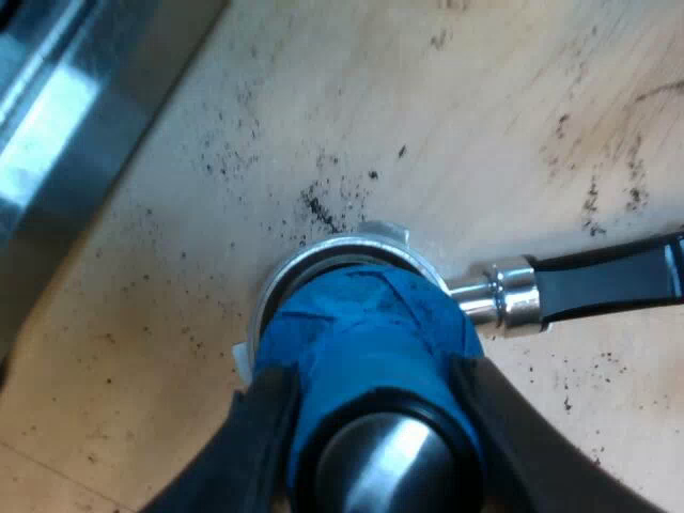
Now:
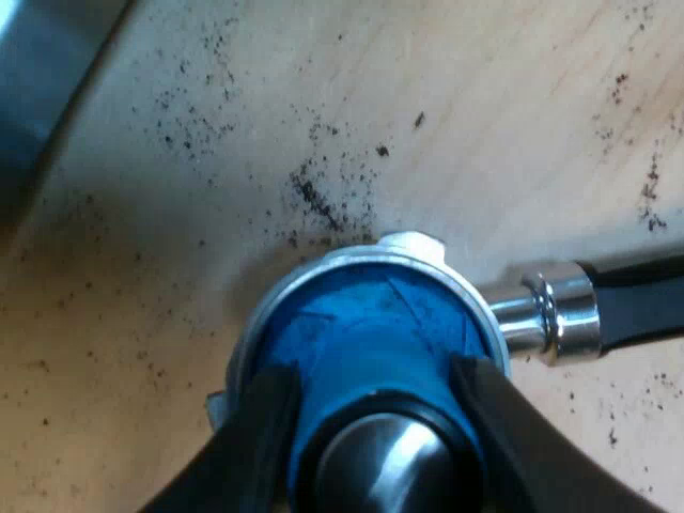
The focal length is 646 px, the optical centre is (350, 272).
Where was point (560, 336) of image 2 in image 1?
[508, 311]
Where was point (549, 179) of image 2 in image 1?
[507, 196]
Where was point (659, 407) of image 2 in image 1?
[607, 380]
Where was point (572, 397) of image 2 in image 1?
[531, 369]
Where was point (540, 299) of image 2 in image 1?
[493, 284]
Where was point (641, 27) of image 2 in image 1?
[578, 79]
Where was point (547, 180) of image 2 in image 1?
[505, 197]
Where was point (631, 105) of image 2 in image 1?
[572, 138]
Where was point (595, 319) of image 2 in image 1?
[536, 297]
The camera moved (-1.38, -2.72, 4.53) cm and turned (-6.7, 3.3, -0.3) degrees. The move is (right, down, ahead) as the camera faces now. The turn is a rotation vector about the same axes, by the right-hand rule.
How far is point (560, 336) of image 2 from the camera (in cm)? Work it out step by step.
In image 1: (508, 311)
Lens distortion: small
Without the rotation = (508, 311) rotated by (6.7, -3.3, 0.3) degrees = (469, 236)
Disparity in y = 236 − 336 = -100 px
Pixels from centre = 236 − 272 = -36 px
Depth = (focal length × move down − pixels from centre × move ahead) ÷ disparity = (646 × (-2.72) − (-36) × 4.53) ÷ (-100) = (-1757.12 − (-163.08)) ÷ (-100) = -1594.04 ÷ (-100) = 15.9 cm
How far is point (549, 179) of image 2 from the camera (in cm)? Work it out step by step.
In image 1: (507, 196)
Lens distortion: small
Without the rotation = (507, 196) rotated by (6.7, -3.3, 0.3) degrees = (471, 120)
Disparity in x = 471 − 549 = -78 px
Pixels from centre = 471 − 350 = 121 px
Depth = (focal length × move right − pixels from centre × move ahead) ÷ disparity = (646 × (-1.38) − 121 × 4.53) ÷ (-78) = (-891.48 − 548.13) ÷ (-78) = -1439.61 ÷ (-78) = 18.5 cm
